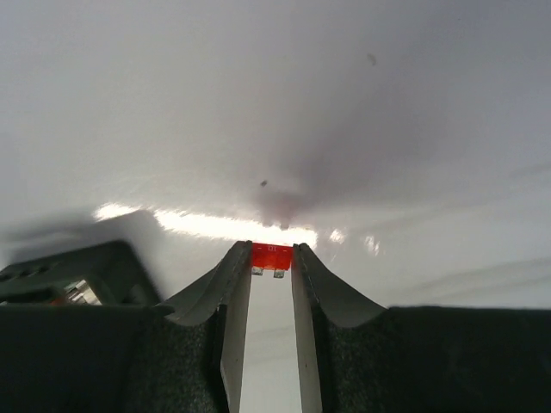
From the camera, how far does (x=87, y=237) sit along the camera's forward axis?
0.590 ft

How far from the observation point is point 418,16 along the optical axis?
0.121 meters

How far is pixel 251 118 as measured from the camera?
0.469ft

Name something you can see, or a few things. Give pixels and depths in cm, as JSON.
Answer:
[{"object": "fuse box", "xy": [69, 275], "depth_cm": 16.9}, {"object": "small red fuse", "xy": [271, 256], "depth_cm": 14.9}]

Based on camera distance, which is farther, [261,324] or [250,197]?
[261,324]

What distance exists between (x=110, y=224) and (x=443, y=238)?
16.9cm

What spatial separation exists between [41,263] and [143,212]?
0.070m

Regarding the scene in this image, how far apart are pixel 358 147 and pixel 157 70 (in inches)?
3.52

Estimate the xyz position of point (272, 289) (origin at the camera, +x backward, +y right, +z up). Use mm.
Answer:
(-188, -3, -45)

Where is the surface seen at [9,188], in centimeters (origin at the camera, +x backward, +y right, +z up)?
(-16.8, -13.5, 1.0)

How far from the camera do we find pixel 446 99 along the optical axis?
0.442ft

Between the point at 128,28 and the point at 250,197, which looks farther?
the point at 250,197

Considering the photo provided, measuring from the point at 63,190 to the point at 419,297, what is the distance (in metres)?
0.194

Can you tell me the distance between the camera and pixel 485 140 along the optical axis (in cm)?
14.1

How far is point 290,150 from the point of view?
149 mm

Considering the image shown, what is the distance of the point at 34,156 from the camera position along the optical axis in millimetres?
159

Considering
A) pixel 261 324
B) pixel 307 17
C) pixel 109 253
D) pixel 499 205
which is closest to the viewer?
pixel 307 17

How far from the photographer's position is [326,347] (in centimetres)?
6.2
